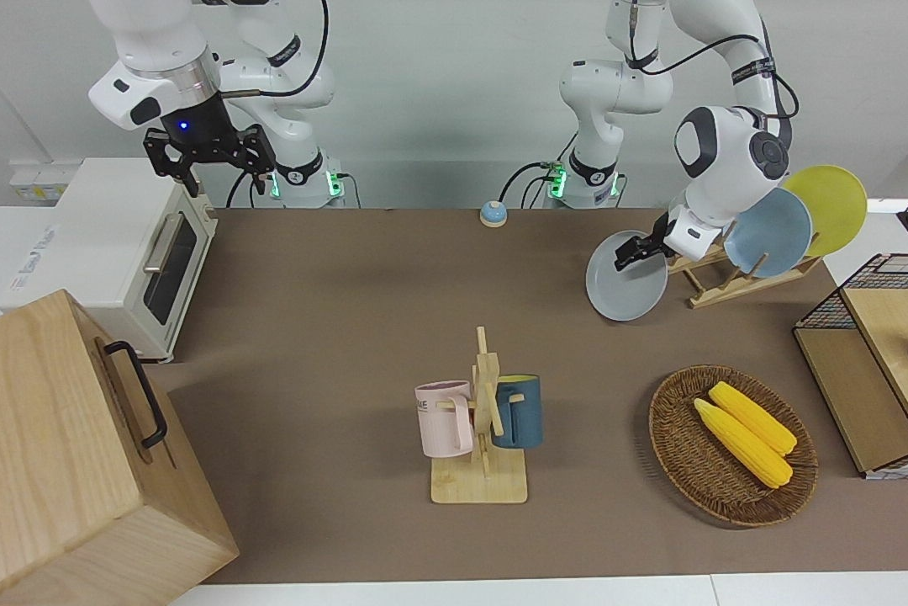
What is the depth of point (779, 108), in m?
0.819
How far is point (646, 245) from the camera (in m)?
0.931
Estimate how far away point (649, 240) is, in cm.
93.6
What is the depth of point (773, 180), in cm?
72.8
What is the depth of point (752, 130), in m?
0.742
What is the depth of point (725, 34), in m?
0.817
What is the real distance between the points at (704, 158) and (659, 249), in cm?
20.4
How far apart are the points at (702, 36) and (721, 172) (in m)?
0.253
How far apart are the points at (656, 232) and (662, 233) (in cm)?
1.5
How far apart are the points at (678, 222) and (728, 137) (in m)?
0.142
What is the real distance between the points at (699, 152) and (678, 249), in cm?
15.0
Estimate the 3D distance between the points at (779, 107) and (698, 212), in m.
0.213
